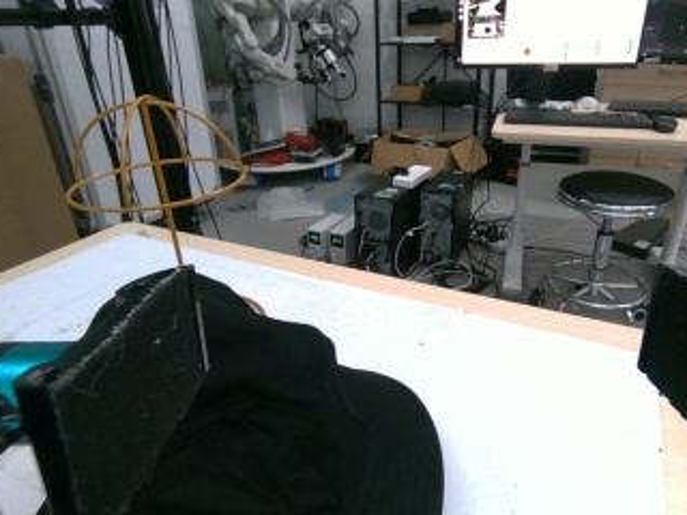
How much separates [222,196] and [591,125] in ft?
7.30

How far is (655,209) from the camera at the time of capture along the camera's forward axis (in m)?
1.26

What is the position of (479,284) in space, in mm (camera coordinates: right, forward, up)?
(544, 1830, -107)

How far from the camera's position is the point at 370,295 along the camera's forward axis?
23.17 inches

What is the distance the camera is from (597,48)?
4.947 feet

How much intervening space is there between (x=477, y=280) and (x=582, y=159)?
1289 mm

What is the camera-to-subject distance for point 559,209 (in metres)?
2.52

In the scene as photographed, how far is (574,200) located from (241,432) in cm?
135.2

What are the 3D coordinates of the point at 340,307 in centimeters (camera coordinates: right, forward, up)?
(-0.3, 56.6, -6.1)

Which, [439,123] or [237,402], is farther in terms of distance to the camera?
[439,123]

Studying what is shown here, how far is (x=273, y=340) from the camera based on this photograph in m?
0.25

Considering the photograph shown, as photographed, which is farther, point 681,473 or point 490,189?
point 490,189

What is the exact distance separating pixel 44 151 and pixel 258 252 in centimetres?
164.8

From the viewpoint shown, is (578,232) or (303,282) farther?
(578,232)

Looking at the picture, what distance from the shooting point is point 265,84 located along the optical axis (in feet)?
10.41

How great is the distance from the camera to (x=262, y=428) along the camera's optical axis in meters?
0.24

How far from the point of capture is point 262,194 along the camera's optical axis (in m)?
3.02
